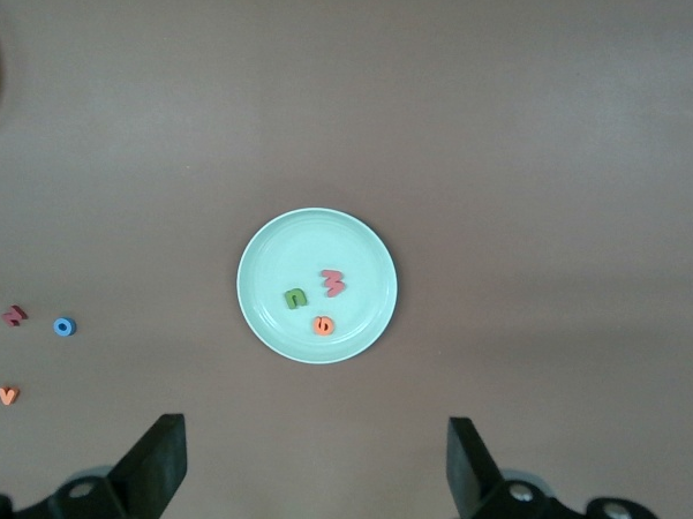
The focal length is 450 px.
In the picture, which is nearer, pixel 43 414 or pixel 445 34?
pixel 445 34

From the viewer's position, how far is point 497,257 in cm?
55.4

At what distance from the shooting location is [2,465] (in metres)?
0.65

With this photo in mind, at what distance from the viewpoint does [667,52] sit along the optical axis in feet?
1.65

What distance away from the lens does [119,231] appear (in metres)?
0.58

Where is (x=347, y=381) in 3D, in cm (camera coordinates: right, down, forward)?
(0.1, 16.3, 59.4)

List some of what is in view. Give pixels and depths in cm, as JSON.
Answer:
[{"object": "green plate", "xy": [266, 263], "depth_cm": 56.6}]

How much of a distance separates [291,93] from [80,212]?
12.34 inches

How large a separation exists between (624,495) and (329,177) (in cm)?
58.3

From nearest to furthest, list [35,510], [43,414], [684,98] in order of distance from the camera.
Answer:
[35,510] → [684,98] → [43,414]

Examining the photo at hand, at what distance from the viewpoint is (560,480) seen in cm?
59.9

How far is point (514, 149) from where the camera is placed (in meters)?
0.53

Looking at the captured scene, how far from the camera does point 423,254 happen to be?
0.56 metres

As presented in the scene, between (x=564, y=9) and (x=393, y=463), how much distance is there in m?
0.60

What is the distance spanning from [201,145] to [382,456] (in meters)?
0.47

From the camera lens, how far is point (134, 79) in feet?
1.78

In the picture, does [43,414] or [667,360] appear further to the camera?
[43,414]

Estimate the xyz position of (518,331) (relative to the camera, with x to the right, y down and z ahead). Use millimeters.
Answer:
(220, 93, 568)
